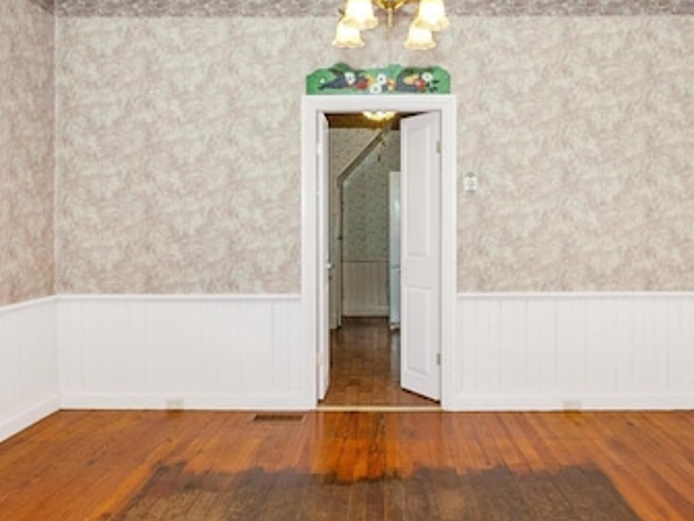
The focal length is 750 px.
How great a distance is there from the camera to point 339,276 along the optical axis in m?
9.94

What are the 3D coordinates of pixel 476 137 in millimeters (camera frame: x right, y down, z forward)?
(884, -841, 5073)

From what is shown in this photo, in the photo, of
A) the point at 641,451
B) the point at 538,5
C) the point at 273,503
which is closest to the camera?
the point at 273,503

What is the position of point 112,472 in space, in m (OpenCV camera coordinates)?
(-1.19, 1.08, 3.88)

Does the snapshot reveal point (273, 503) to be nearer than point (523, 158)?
Yes

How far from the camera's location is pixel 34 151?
4892 millimetres

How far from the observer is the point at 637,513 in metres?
3.24

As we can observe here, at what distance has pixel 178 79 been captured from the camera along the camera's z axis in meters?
5.14

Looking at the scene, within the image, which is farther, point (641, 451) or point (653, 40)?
point (653, 40)

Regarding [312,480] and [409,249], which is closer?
[312,480]

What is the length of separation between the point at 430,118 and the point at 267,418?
2322mm

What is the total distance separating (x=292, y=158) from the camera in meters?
5.12

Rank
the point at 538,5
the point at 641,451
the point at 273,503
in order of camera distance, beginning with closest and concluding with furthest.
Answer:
the point at 273,503
the point at 641,451
the point at 538,5

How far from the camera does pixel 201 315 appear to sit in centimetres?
520

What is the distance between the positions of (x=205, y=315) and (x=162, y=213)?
758mm

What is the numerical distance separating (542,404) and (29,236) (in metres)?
3.55

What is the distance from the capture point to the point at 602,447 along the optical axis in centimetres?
421

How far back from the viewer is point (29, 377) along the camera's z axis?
4.83 meters

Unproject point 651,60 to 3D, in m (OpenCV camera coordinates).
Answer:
(2.08, -1.36, 5.03)

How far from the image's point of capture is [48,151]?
16.7 feet

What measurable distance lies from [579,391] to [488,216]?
1349 millimetres

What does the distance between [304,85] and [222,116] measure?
0.60 m

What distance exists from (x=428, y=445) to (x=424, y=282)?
1.41 metres
